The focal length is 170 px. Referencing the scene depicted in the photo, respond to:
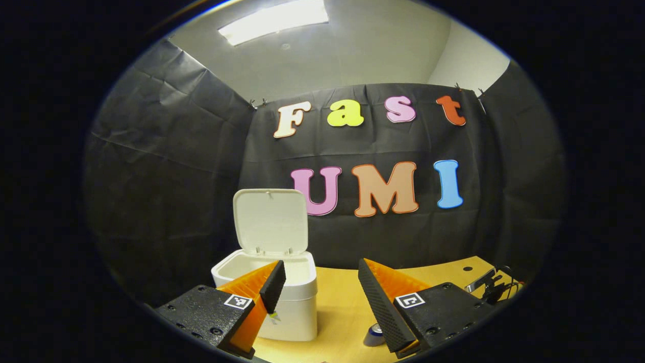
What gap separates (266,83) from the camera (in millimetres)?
1771

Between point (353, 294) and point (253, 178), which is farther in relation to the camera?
point (253, 178)

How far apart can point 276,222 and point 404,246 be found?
706mm

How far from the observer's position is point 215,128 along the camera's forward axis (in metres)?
0.73

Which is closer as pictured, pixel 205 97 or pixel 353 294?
pixel 353 294

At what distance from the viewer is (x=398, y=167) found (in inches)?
30.43

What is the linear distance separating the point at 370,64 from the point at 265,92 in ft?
5.12

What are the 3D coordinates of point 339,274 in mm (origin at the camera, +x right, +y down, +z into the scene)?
(82, 508, 658)

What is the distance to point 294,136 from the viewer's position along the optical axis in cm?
100.6

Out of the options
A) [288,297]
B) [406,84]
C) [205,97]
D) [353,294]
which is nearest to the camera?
[288,297]

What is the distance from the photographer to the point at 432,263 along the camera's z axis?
639 millimetres

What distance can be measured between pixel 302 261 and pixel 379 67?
2.42 metres

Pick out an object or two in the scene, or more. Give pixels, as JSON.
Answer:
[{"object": "white garbage bin", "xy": [284, 309]}]

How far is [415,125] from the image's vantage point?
2.497 ft

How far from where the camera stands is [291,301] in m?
0.22

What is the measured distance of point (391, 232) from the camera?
76.3 cm

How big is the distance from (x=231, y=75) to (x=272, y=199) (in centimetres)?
230.2

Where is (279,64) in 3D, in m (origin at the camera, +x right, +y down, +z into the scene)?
(-0.537, -1.684, 1.471)
